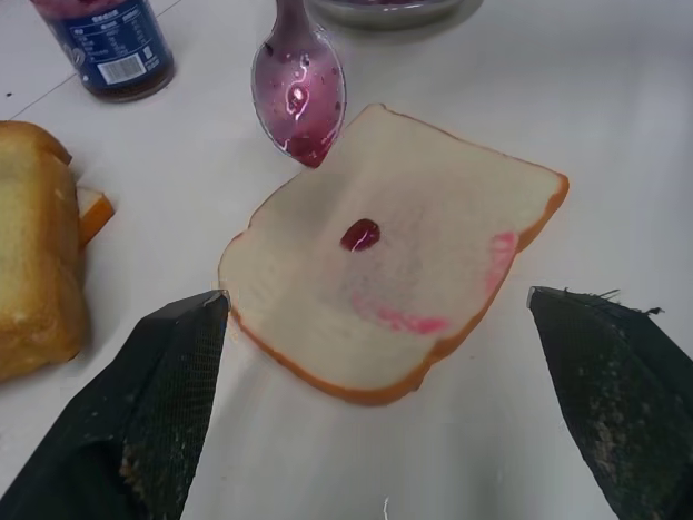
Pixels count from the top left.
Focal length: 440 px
Relative to the camera, the spot at (207, 232) sits at a depth of 7.9 in.
Relative to the camera, the spot at (481, 158) sits at a depth of 7.8 in.
The depth of the spot at (325, 177) exceeds that of the spot at (131, 374) by 5.4 in.
From where the picture was taken, the spot at (505, 357) is about 6.1 in away.
The distance between the camera and the spot at (375, 41) comes out to 11.2 in.
The spot at (384, 54) sits 10.8 in from the camera.
